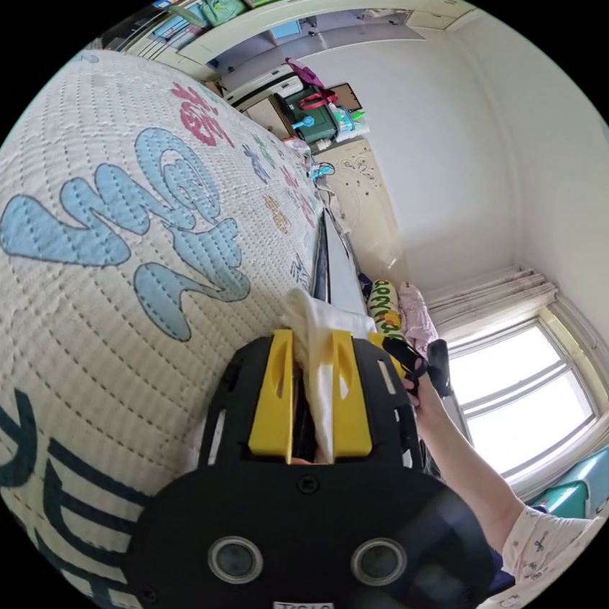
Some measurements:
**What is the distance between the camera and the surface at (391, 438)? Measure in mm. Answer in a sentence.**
In this image, the depth of the surface at (391, 438) is roughly 56mm.

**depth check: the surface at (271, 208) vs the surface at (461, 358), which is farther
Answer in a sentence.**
Out of the surface at (271, 208) and the surface at (461, 358), the one further from the camera is the surface at (461, 358).

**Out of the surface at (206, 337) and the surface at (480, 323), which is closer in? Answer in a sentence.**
Checking the surface at (206, 337) against the surface at (480, 323), the one with less depth is the surface at (206, 337).

